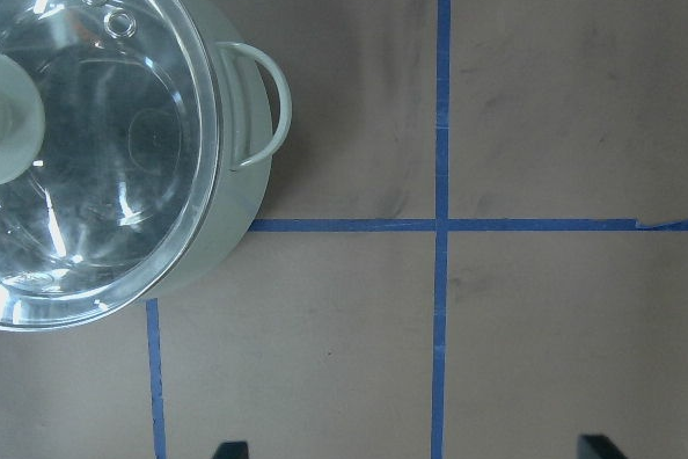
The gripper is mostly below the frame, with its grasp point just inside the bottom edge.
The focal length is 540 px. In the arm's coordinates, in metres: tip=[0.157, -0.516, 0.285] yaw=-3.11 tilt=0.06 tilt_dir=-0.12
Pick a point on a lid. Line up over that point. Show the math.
Lid: pixel (107, 126)
Spot straight below the gripper: (405, 293)
Error right in the picture ≈ -0.209 m
Error up in the picture ≈ 0.133 m
Picture right, in the arm's axes = (cos(yaw), sin(yaw)) = (cos(-3.11), sin(-3.11)) = (-1.000, -0.032)
Picture up, in the arm's axes = (-sin(yaw), cos(yaw)) = (0.032, -1.000)
Move = error right × picture right + error up × picture up = -0.209 × (-1.000, -0.032) + 0.133 × (0.032, -1.000) = (0.213, -0.126) m
Target = tip + move = (0.157, -0.516) + (0.213, -0.126) = (0.370, -0.642) m
Length of the move = √(0.213² + (-0.126)²) = 0.247 m
Lined up before the move (within 0.02 m)? 0.247 ≥ 0.02, so no
